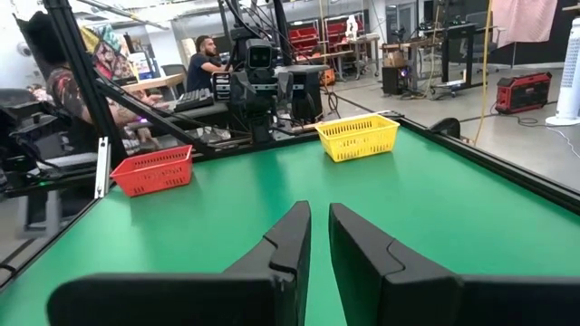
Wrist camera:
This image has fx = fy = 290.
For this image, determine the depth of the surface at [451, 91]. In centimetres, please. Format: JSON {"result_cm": 349.9}
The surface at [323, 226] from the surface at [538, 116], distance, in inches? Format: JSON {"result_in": 115.8}
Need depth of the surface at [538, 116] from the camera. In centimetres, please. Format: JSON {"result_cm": 248.9}
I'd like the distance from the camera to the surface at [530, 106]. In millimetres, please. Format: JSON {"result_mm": 2758}
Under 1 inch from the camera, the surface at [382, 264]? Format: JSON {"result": false}
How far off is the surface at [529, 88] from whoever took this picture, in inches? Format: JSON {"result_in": 106.5}
